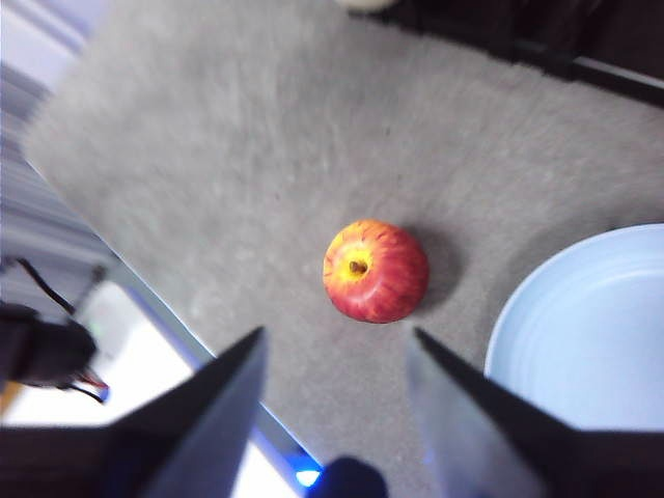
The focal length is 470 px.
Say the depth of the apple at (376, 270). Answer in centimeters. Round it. 31 cm
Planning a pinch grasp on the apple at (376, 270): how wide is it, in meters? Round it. 0.08 m
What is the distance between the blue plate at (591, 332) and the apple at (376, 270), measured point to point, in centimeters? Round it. 14 cm
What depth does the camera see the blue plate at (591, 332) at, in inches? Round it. 12 in
